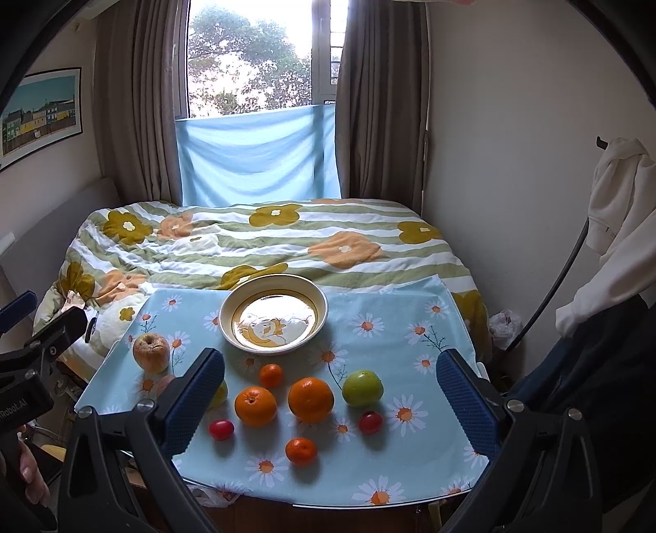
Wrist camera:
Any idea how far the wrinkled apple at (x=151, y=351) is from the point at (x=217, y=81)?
Approximately 1694 mm
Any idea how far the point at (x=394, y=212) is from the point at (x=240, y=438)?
Approximately 1277 mm
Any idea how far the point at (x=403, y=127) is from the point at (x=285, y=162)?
Approximately 790 mm
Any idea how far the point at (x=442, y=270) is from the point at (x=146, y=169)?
Approximately 1782 mm
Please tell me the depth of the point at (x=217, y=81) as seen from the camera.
Approximately 1136 mm
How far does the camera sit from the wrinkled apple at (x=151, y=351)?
Approximately 317 mm
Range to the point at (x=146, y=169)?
Approximately 1210 mm
